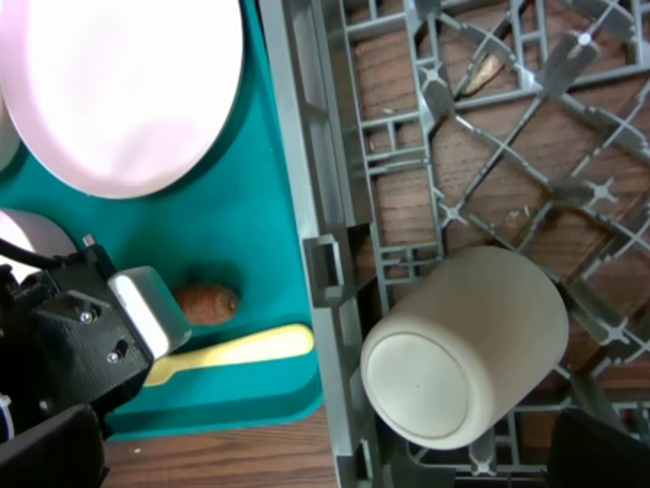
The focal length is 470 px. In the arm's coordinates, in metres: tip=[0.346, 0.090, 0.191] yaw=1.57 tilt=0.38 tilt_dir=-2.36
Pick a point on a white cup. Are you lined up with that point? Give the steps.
White cup: pixel (465, 346)
Where the gripper would land: (390, 310)
Error right in the picture ~ 0.028 m
Error up in the picture ~ -0.007 m
Picture right, in the arm's axes = (cos(yaw), sin(yaw)) = (cos(1.57), sin(1.57)) = (0.001, 1.000)
Picture up, in the arm's axes = (-sin(yaw), cos(yaw)) = (-1.000, 0.001)
Move = error right * picture right + error up * picture up = 0.028 * (0.001, 1.000) + (-0.007) * (-1.000, 0.001) = (0.007, 0.028) m
New position = tip + move = (0.346, 0.090) + (0.007, 0.028) = (0.353, 0.118) m
Distance to move = sqrt(0.007**2 + 0.028**2) = 0.029 m
Lined up (within 0.02 m)? 0.029 >= 0.02, so no
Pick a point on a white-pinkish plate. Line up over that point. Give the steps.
White-pinkish plate: pixel (119, 70)
Where the gripper would land: (390, 310)
Error right in the picture ~ -0.201 m
Error up in the picture ~ 0.123 m
Picture right, in the arm's axes = (cos(yaw), sin(yaw)) = (cos(1.57), sin(1.57)) = (0.001, 1.000)
Picture up, in the arm's axes = (-sin(yaw), cos(yaw)) = (-1.000, 0.001)
Move = error right * picture right + error up * picture up = -0.201 * (0.001, 1.000) + 0.123 * (-1.000, 0.001) = (-0.123, -0.201) m
New position = tip + move = (0.346, 0.090) + (-0.123, -0.201) = (0.223, -0.111) m
Distance to move = sqrt((-0.123)**2 + (-0.201)**2) = 0.236 m
Lined up already (within 0.02 m)? 0.236 >= 0.02, so no
